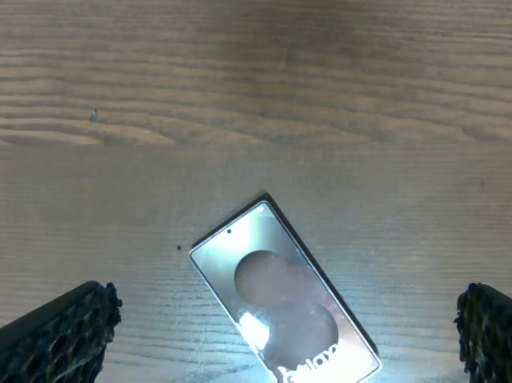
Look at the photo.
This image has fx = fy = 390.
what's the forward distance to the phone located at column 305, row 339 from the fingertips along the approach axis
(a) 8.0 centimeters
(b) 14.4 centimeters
(b) 14.4 centimeters
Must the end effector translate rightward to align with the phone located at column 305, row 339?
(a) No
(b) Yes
(b) Yes
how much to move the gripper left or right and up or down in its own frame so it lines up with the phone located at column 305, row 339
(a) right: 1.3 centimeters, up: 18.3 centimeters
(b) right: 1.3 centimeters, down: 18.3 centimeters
(b) right: 1.3 centimeters, down: 18.3 centimeters
